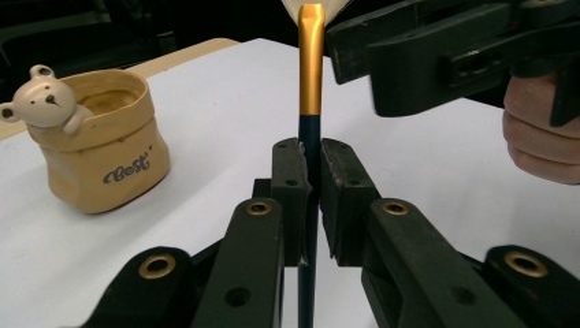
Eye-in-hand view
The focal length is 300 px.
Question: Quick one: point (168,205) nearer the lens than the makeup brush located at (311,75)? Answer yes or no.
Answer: no

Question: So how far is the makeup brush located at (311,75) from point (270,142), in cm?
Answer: around 20.8 cm

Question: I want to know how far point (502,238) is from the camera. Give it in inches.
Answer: around 8.7 in

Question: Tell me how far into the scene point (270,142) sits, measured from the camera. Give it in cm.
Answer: around 29.3 cm

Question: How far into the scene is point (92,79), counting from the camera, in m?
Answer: around 0.220 m

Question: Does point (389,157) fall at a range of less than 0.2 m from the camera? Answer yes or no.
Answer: no

